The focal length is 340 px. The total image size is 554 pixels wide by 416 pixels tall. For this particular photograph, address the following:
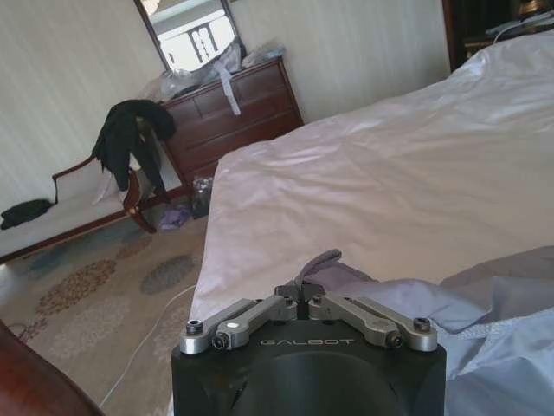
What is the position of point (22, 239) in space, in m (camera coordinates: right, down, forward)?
(-2.086, 0.220, 2.748)

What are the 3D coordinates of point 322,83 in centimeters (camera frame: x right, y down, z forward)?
(42.1, -123.1, 325.0)

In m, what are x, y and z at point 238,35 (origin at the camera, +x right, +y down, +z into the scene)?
(-0.349, -1.543, 2.965)

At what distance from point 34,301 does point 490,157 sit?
9.566ft

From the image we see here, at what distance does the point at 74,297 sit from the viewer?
227.5cm

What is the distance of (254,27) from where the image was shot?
2990 mm

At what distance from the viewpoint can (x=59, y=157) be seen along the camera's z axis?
321.9cm

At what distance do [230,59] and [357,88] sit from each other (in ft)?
4.283

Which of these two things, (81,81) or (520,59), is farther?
(81,81)

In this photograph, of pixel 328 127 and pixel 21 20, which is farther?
pixel 21 20

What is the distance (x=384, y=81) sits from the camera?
3.309m

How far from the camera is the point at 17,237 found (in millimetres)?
2763

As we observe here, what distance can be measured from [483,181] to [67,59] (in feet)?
11.212

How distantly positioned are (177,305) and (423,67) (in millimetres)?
3108

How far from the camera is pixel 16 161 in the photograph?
3.189m

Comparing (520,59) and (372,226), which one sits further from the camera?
(520,59)

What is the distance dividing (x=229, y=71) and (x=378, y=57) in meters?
1.481

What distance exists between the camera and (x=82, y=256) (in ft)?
9.481

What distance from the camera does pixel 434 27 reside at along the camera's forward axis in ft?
10.370

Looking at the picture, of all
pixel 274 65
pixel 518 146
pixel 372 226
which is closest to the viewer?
pixel 372 226

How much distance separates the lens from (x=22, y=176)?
10.644 feet

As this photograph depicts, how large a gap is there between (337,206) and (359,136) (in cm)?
45.3

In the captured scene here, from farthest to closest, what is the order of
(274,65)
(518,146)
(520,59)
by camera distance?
(274,65) > (520,59) > (518,146)
